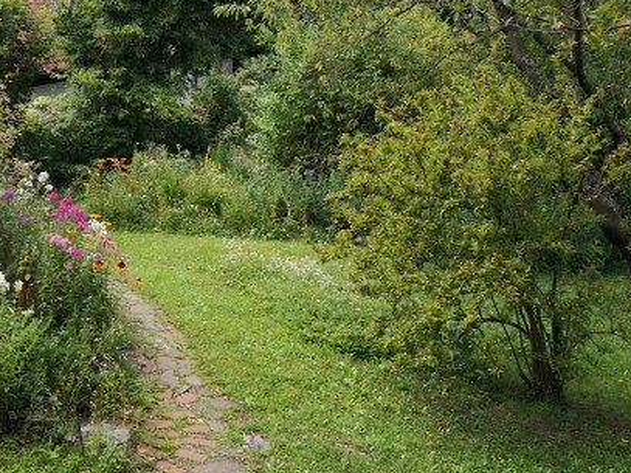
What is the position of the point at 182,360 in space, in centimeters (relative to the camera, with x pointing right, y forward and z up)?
(-103, 582, -95)

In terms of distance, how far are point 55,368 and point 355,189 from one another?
2.49m

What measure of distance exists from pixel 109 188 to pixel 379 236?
6373 mm

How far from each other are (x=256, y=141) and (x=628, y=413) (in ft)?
24.8

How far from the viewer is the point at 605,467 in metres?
4.98

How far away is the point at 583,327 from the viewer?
553 cm

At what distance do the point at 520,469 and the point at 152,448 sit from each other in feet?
7.26

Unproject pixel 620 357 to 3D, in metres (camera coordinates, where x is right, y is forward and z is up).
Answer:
(2.71, 7.24, -1.08)

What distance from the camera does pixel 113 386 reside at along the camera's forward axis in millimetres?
4720

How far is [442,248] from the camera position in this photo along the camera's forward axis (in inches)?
215

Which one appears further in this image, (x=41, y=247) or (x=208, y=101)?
(x=208, y=101)

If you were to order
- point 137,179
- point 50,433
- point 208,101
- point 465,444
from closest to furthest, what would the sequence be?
point 50,433 < point 465,444 < point 137,179 < point 208,101

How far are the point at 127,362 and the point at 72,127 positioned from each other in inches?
304

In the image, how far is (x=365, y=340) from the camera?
6526mm

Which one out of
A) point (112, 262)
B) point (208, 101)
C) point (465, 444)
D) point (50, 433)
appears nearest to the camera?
point (50, 433)

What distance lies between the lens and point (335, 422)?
16.7ft

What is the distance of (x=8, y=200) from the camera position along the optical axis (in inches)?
246

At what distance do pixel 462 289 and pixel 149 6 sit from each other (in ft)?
32.4

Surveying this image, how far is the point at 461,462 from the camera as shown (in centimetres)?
481

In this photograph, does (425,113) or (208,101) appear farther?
(208,101)

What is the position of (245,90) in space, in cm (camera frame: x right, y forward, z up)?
(-134, 1432, 277)

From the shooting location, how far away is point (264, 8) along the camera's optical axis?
660 centimetres

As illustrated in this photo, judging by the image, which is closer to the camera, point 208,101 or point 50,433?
point 50,433
